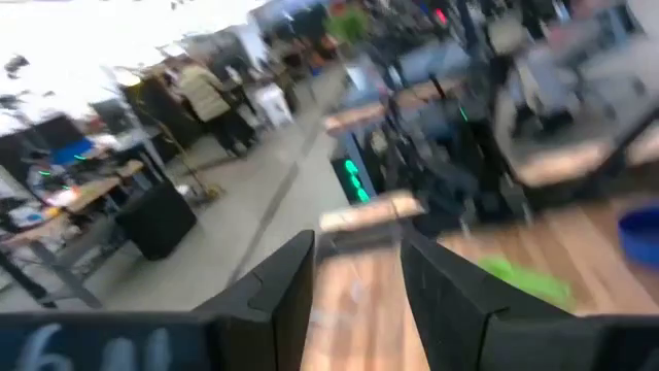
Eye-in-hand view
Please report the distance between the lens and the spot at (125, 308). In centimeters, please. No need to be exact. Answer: 278cm from the camera.
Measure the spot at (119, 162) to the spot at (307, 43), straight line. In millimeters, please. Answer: Best guess: 3170mm.
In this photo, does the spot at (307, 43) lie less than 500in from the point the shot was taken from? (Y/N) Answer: Y.
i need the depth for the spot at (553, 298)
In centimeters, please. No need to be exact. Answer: Estimated at 44cm.
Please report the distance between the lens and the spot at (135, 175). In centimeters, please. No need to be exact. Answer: The depth is 389cm.
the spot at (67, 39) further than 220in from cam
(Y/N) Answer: N.
